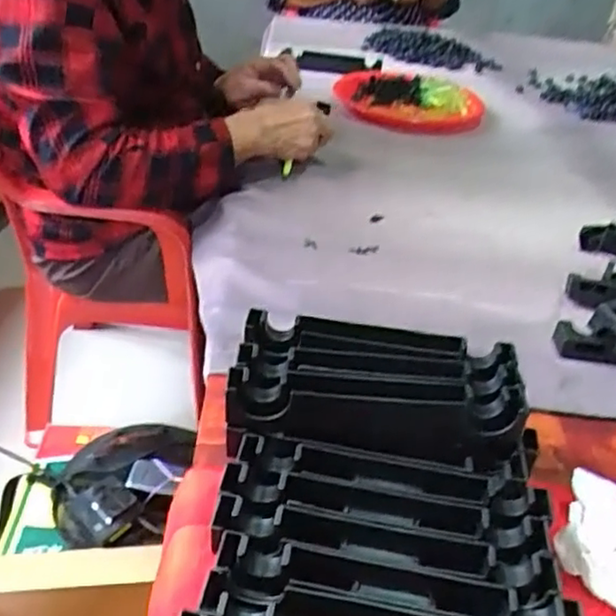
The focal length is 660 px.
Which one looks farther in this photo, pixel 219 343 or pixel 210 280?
pixel 210 280

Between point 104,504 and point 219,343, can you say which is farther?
point 104,504

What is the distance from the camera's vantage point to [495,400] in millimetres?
443

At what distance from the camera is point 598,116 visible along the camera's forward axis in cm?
120.9

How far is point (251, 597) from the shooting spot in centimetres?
36.1

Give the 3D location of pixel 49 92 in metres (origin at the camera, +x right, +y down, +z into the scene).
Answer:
(-0.283, -0.235, 0.721)

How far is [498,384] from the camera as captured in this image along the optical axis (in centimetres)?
45.3

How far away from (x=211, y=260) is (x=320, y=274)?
0.424ft

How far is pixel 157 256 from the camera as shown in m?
0.926

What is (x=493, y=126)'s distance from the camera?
1077mm

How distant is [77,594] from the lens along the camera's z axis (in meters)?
0.766

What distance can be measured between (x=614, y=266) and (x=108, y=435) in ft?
2.501

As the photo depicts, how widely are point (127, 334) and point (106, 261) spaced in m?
0.579

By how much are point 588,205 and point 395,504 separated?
2.029ft

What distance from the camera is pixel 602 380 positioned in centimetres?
59.1

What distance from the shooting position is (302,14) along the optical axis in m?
1.808

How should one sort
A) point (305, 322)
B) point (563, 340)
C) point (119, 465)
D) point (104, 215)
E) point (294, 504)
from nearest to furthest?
point (294, 504), point (305, 322), point (563, 340), point (104, 215), point (119, 465)

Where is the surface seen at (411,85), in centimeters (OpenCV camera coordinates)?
(18.9, -40.5, 120.0)

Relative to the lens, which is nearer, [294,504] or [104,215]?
[294,504]

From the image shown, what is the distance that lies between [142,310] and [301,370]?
23.11 inches

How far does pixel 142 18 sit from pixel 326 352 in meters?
0.586

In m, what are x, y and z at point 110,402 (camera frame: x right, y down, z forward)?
(-0.453, 0.216, 1.511)

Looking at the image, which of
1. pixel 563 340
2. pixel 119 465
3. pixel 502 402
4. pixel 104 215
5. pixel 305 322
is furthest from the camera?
pixel 119 465
